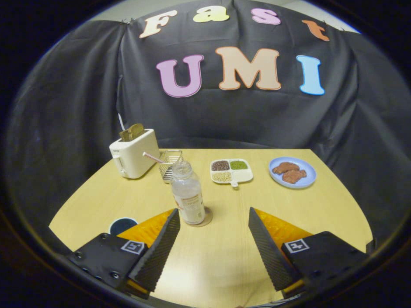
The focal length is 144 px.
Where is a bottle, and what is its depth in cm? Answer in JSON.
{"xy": [188, 194], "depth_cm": 26.3}
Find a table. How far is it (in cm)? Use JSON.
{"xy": [319, 212], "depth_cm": 32.6}
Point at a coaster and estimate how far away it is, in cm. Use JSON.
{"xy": [208, 220], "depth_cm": 34.9}
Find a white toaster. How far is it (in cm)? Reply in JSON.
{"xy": [134, 158], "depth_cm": 49.2}
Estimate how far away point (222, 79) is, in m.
0.715
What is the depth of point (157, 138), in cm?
101.9
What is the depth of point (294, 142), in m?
0.781
